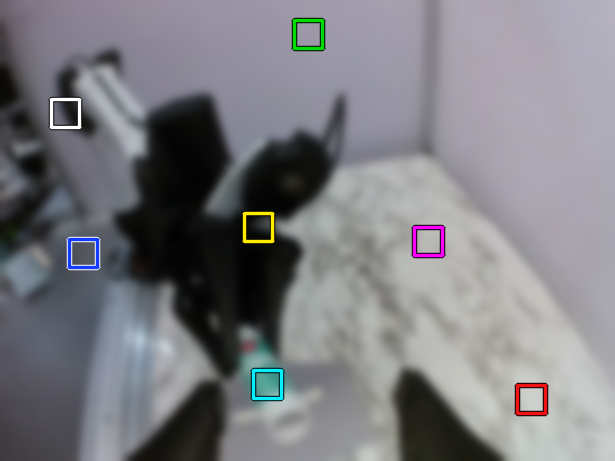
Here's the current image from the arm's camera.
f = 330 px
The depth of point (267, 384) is 13.2cm.
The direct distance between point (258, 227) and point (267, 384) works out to 12.1cm.
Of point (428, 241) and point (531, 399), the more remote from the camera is point (428, 241).
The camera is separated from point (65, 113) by 37.5cm.
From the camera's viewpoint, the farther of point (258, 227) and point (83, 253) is point (83, 253).
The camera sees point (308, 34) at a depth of 68.3cm.
